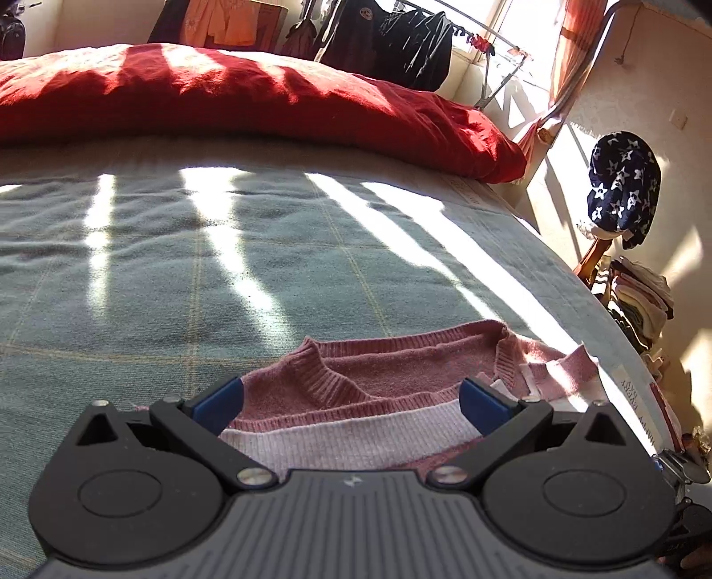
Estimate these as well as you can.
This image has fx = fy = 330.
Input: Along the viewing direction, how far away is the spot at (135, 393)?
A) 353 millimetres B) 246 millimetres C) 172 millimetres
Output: C
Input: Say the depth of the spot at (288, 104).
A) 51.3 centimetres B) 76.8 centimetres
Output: A
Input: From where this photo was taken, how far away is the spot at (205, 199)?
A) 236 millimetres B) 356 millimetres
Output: B
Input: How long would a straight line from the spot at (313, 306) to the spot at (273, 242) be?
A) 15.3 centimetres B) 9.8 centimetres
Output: B
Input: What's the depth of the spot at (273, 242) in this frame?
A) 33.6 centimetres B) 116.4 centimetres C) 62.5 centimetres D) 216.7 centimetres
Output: A
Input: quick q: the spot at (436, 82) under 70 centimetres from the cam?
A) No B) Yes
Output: A
